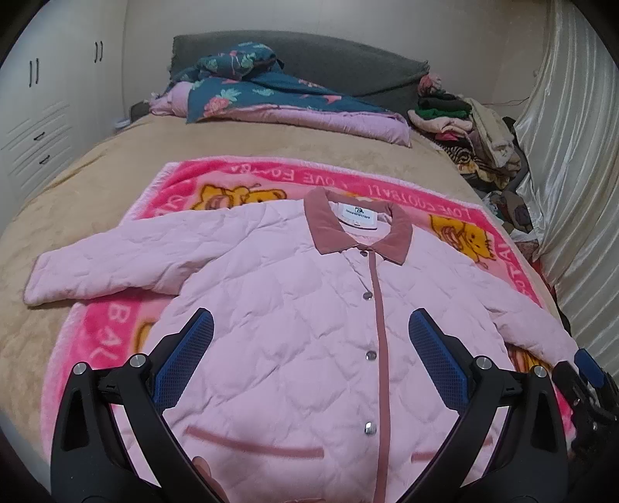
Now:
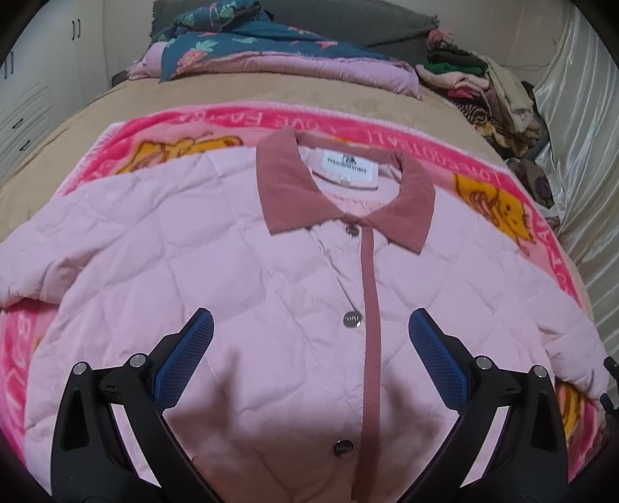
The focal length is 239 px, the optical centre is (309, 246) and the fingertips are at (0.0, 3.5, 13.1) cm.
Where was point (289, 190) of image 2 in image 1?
[327, 230]
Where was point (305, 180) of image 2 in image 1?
[335, 224]
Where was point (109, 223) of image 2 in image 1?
[213, 242]
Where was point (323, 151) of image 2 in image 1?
[343, 204]
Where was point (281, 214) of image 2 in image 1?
[324, 243]
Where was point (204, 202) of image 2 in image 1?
[278, 234]
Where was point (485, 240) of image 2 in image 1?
[446, 257]
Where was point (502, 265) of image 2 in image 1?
[458, 272]
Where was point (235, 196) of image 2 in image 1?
[295, 232]
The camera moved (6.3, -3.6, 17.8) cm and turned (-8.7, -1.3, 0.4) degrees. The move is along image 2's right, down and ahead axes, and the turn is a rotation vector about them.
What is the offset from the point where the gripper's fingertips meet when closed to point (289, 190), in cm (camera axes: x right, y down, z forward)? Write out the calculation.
Same point in image 1: (327, 230)
Lens distortion: small
Without the rotation = (327, 230) rotated by (8.7, 1.3, -0.4) degrees = (333, 193)
Parallax in x = 333 - 289 = 44 px
Pixels from centre = 333 - 309 = 24 px
Depth = (focal length * move right - pixels from centre * move ahead) / parallax = (239 * 6.3 - 24 * 17.8) / 44 = (1505.7 - 427.2) / 44 = 1078.5 / 44 = 24.5 cm
Right of the camera ≈ -2.2 cm
Down from the camera ≈ -5.9 cm
From the fingertips = (right, down, depth) - fingertips = (-2.2, -5.9, 24.5) - (0.0, 3.5, 13.1) = (-2.2, -9.4, 11.4) cm
Between the fingers? no
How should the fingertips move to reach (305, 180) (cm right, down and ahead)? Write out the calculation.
Same point in image 1: (335, 224)
Lens distortion: small
Without the rotation = (335, 224) rotated by (8.7, 1.3, -0.4) degrees = (341, 186)
Parallax in x = 341 - 305 = 36 px
Pixels from centre = 341 - 309 = 32 px
Depth = (focal length * move right - pixels from centre * move ahead) / parallax = (239 * 6.3 - 32 * 17.8) / 36 = (1505.7 - 569.6) / 36 = 936.1 / 36 = 26.0 cm
Right of the camera = (x - centre x) * depth / focal length = (305 - 309) * 26.0 / 239 = -0.4 cm
Down from the camera = (y - centre y) * depth / focal length = (180 - 246) * 26.0 / 239 = -7.2 cm
From the fingertips = (right, down, depth) - fingertips = (-0.4, -7.2, 26.0) - (0.0, 3.5, 13.1) = (-0.4, -10.7, 12.9) cm
Between the fingers? no
